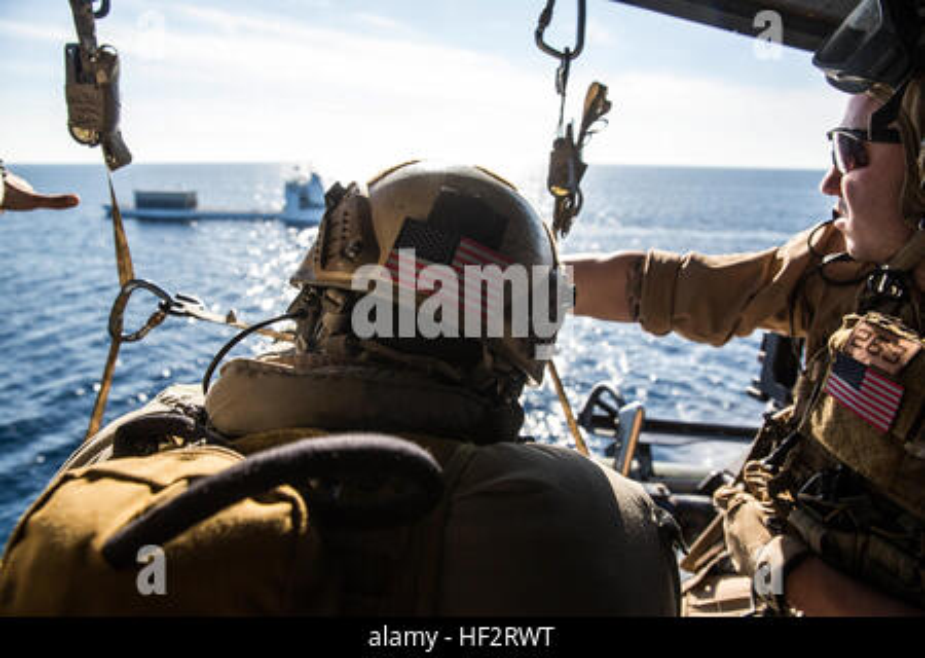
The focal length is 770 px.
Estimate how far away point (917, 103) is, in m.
0.809
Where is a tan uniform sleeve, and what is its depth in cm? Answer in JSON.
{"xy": [734, 290], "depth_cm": 107.4}
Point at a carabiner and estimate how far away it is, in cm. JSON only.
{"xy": [122, 311], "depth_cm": 99.8}
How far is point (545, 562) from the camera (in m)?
0.548
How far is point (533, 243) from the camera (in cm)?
76.6
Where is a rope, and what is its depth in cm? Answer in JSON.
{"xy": [118, 311], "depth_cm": 97.9}
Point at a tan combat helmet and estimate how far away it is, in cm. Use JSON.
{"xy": [440, 239], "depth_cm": 72.3}
